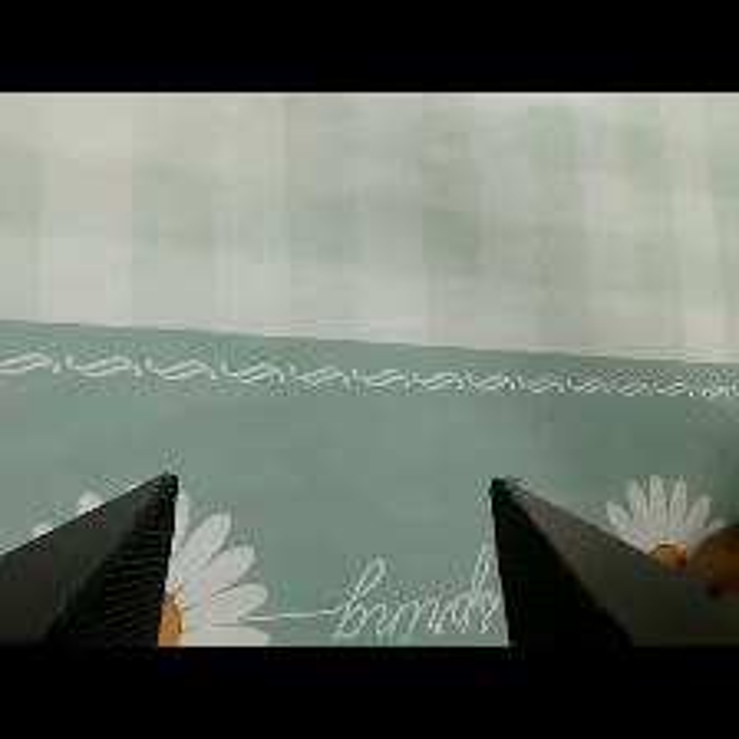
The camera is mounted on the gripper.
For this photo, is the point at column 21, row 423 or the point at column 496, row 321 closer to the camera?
The point at column 21, row 423 is nearer the lens.

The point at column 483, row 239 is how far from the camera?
I'd say 44.6 cm.

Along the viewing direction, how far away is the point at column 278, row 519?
Around 36.9 cm.

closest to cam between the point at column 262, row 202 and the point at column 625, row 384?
That would be the point at column 262, row 202.

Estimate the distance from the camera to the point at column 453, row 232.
Its depth is about 43.8 cm.

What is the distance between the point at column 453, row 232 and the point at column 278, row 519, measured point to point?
Around 18.6 cm, point to point.

